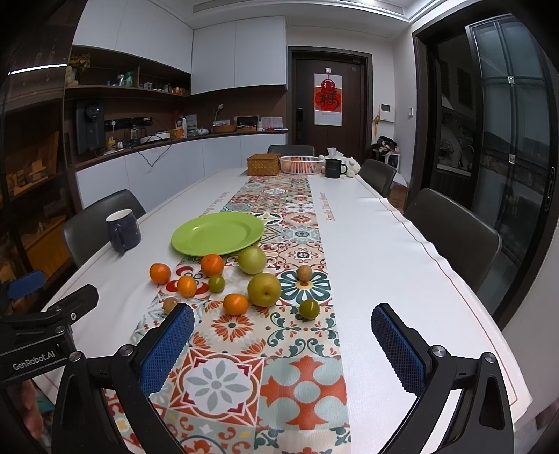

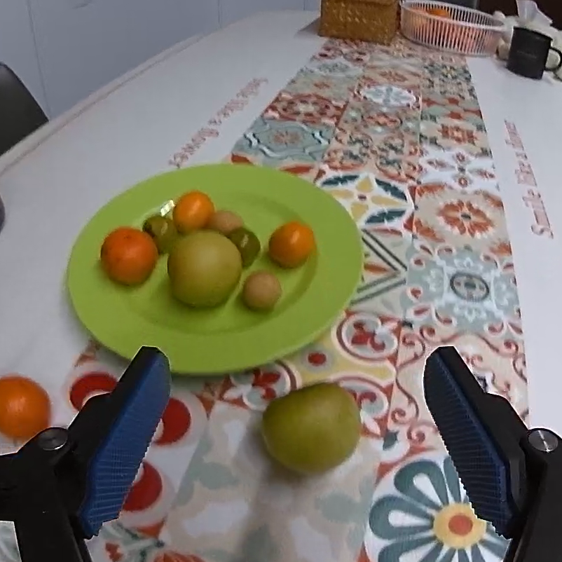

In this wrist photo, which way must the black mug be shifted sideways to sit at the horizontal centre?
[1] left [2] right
1
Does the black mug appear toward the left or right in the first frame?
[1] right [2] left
2
